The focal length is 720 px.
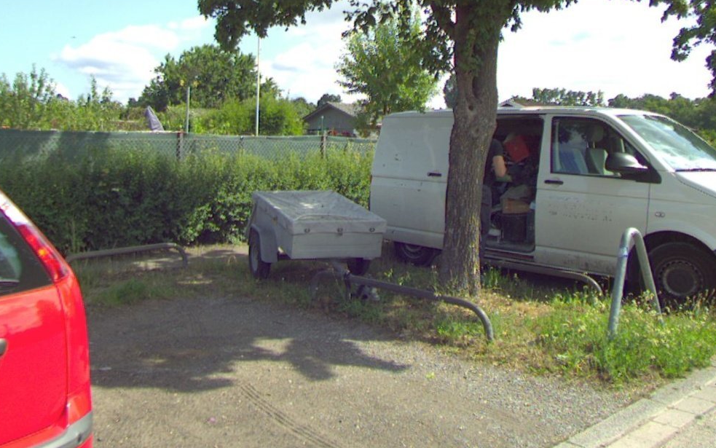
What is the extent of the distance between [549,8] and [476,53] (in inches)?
33.4

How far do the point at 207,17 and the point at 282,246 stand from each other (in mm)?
3007

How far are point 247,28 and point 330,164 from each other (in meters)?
3.81

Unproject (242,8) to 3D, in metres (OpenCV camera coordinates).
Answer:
(-1.38, -2.50, 8.47)

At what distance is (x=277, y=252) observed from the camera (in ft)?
24.7

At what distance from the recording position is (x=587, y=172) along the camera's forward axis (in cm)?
839

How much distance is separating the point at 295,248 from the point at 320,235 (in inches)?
10.6

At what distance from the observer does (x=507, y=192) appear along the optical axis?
8603mm

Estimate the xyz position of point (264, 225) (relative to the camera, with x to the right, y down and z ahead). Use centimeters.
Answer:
(-100, 2, 763)

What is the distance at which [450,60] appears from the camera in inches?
265

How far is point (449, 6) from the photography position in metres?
6.84

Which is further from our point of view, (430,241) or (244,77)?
(244,77)

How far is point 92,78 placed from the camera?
2164cm

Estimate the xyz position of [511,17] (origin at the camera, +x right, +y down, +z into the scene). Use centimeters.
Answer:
(146, -192, 709)

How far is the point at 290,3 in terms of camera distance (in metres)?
7.92

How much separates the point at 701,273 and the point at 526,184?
208 cm

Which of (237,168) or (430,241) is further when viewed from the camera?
(237,168)

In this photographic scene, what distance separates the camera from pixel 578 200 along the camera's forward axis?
770 centimetres

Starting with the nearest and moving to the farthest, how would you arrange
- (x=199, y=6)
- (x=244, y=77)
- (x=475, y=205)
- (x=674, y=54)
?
(x=475, y=205) → (x=199, y=6) → (x=674, y=54) → (x=244, y=77)

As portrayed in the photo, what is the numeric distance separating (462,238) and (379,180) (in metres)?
2.77

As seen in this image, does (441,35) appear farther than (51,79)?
No

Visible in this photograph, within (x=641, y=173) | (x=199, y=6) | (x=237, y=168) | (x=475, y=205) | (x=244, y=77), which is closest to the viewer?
(x=475, y=205)

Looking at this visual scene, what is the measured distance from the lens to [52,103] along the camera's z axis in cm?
2327
